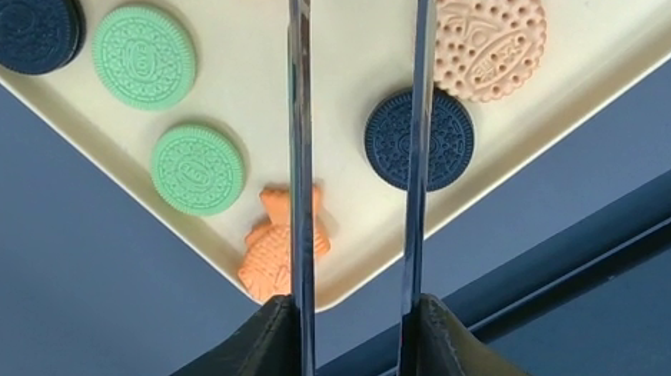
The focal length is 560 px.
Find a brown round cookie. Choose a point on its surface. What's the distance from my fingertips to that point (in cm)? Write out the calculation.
Where the fingertips would meet: pixel (354, 308), depth ≈ 14.9 cm
Brown round cookie: pixel (491, 20), depth ≈ 21.1 cm
Ahead = object depth - fingertip depth = 21.1 - 14.9 = 6.2 cm
Right of the fingertips ≈ 5.2 cm
Down from the fingertips ≈ -10.1 cm
Distance = √(ahead² + right² + down²) = √(6.2² + 5.2² + (-10.1)²) = 12.9 cm
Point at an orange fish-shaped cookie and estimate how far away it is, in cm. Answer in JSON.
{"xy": [265, 275], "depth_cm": 27.1}
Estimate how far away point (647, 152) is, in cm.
24.3
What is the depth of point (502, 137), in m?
0.245
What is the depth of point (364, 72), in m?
0.236
